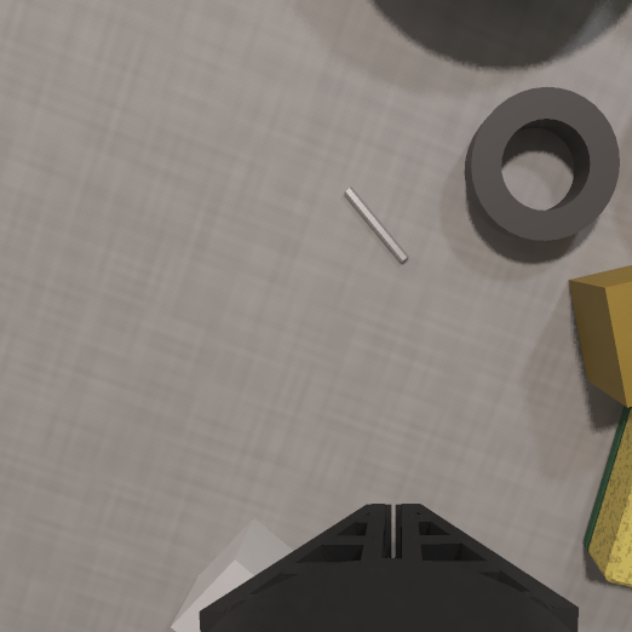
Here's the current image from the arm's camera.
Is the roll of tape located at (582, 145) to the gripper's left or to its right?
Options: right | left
right
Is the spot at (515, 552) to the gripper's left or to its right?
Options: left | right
right
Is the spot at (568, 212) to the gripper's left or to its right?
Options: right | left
right
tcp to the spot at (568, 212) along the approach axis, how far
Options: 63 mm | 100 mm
100 mm
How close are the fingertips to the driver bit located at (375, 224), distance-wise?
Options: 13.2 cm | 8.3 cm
13.2 cm
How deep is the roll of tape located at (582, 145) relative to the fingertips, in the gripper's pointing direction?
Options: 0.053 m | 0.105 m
0.105 m
